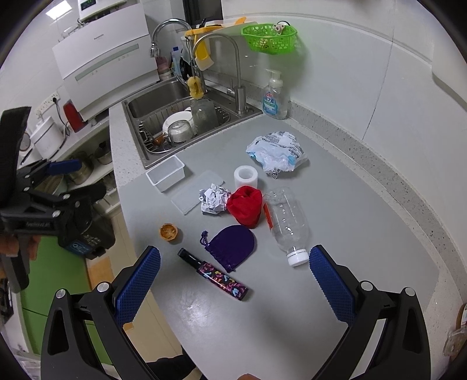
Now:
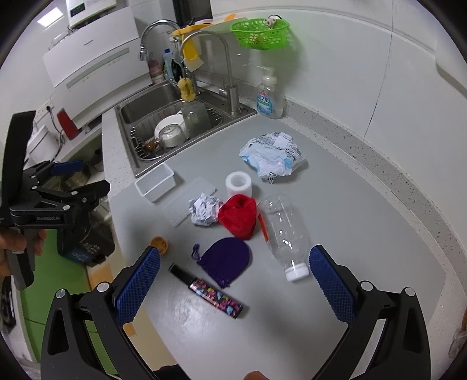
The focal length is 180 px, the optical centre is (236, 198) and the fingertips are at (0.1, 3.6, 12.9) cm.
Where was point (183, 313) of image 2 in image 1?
[190, 296]
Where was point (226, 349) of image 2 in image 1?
[231, 331]
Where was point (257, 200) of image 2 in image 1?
[262, 192]
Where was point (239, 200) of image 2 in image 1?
[246, 191]
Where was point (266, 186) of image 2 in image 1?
[271, 181]
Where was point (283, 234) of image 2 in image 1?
[285, 222]
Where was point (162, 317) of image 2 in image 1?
[169, 301]
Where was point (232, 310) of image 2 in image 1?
[238, 292]
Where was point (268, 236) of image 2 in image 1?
[272, 223]
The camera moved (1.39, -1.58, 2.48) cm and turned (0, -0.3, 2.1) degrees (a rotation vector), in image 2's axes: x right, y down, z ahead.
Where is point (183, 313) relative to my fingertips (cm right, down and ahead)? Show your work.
Same point in image 1: (190, 296)
Lens distortion: too large to triangulate
Depth by eye ≈ 21.4 cm
Right of the camera ≈ -7.6 cm
Down from the camera ≈ 16.8 cm
From the fingertips = (right, down, depth) - fingertips = (-7.6, 16.8, 21.4) - (0.1, 3.6, 12.9) = (-7.7, 13.2, 8.5) cm
Would the fingertips close on that exact spot? no
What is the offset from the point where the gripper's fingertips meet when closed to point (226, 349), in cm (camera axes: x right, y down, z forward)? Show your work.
Same point in image 1: (231, 331)
Lens distortion: too large to triangulate
Depth by eye ≈ 18.2 cm
Right of the camera ≈ -1.3 cm
Down from the camera ≈ 20.8 cm
From the fingertips = (right, down, depth) - fingertips = (-1.3, 20.8, 18.2) - (0.1, 3.6, 12.9) = (-1.4, 17.2, 5.3) cm
Would the fingertips close on that exact spot? no
